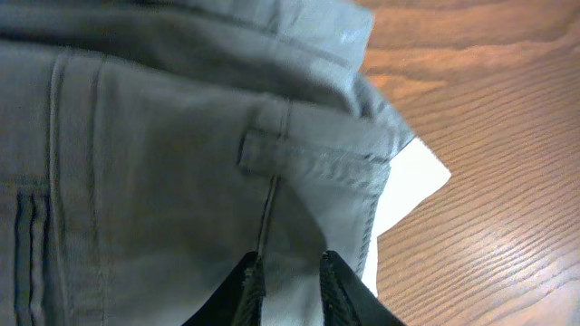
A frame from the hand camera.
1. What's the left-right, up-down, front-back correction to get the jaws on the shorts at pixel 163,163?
Left 4.4 cm; up 2.7 cm; forward 2.1 cm.
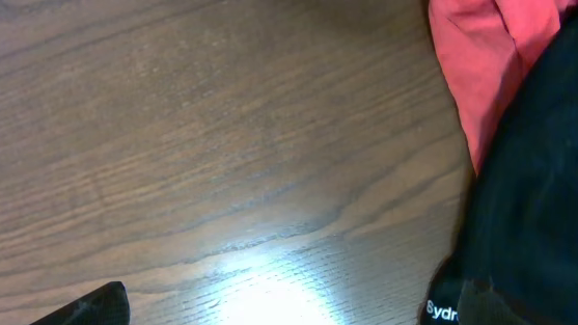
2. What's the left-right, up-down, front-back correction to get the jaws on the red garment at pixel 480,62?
Right 12.6 cm; up 5.3 cm; forward 16.7 cm.
